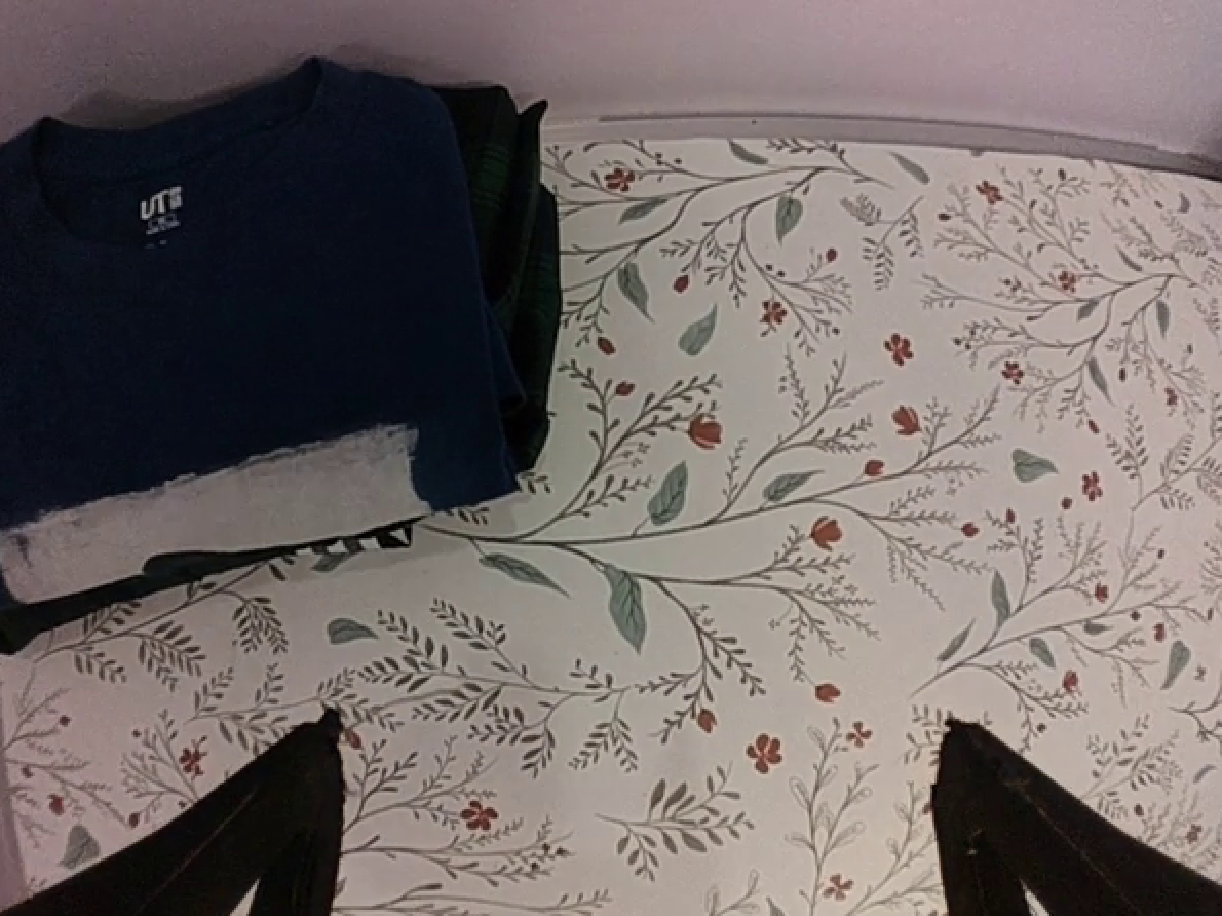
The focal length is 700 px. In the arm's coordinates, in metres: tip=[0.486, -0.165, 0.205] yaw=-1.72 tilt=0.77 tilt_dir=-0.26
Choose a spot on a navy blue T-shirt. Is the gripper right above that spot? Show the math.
Navy blue T-shirt: pixel (224, 284)
Spot straight below the gripper: (587, 687)
Gap right in the picture ≈ -0.142 m
Gap up in the picture ≈ 0.137 m
Picture right, in the arm's axes = (cos(yaw), sin(yaw)) = (cos(-1.72), sin(-1.72)) = (-0.149, -0.989)
Picture up, in the arm's axes = (-sin(yaw), cos(yaw)) = (0.989, -0.149)
Move = gap right * picture right + gap up * picture up = -0.142 * (-0.149, -0.989) + 0.137 * (0.989, -0.149) = (0.157, 0.120) m
Target = tip + move = (0.486, -0.165) + (0.157, 0.120) = (0.643, -0.045) m
Distance to move = sqrt(0.157^2 + 0.120^2) = 0.198 m
Lined up (within 0.02 m)? 0.198 >= 0.02, so no
